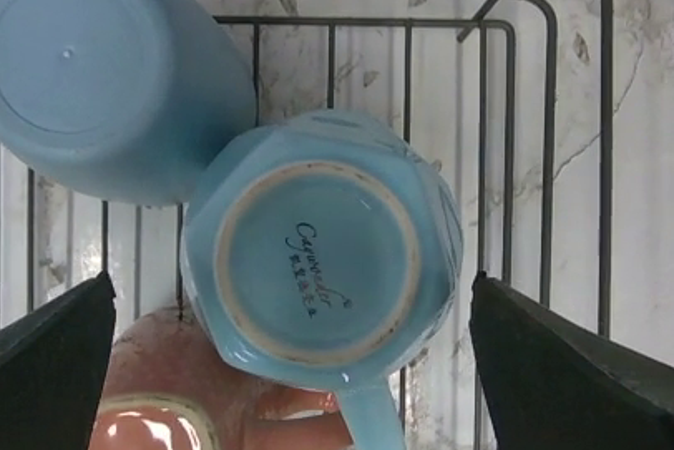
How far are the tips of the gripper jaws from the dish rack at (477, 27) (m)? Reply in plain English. The gap is 0.181 metres.
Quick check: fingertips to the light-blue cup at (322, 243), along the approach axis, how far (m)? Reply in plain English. 0.008 metres from the fingertips.
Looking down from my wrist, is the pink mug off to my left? yes
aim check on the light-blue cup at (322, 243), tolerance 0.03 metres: yes
